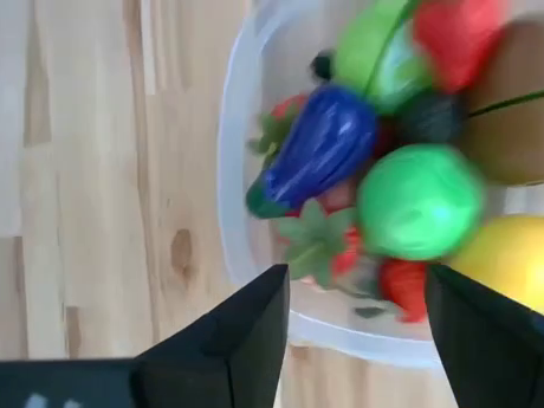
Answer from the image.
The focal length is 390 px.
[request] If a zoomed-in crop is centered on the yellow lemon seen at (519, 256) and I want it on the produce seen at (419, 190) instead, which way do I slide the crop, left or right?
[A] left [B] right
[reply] A
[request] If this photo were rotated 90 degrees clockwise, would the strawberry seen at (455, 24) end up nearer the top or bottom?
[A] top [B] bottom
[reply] B
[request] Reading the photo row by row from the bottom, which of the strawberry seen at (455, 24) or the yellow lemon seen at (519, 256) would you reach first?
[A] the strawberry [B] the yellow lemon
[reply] B
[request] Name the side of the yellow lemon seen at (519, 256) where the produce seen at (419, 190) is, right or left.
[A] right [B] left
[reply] B
